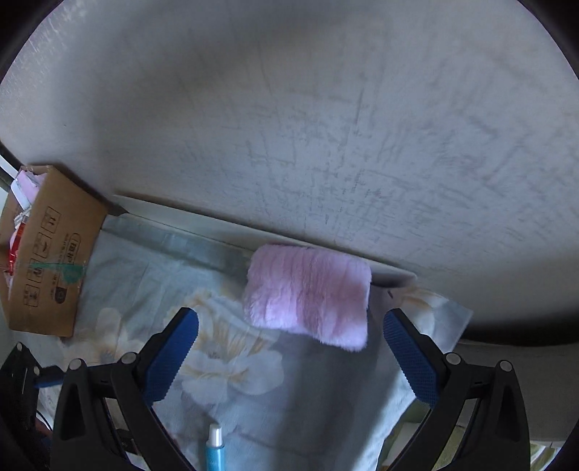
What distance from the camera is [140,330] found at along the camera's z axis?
0.230 meters

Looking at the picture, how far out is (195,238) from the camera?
12.32 inches

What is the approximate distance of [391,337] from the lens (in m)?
0.092

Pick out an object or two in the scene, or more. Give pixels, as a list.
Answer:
- cardboard box [51,254]
- white wall [290,127]
- fluffy pink pouch [308,294]

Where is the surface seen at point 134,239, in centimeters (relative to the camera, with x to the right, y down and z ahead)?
(-23.4, -0.2, 28.0)

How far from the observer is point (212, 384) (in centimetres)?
23.2

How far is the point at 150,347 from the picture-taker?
0.067m

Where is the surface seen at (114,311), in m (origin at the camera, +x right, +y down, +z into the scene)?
(-0.238, 0.095, 0.225)

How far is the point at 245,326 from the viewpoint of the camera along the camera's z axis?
0.287 m

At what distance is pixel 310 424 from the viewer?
0.784ft

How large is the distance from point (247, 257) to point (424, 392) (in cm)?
29.5

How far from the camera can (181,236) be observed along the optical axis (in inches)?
12.02
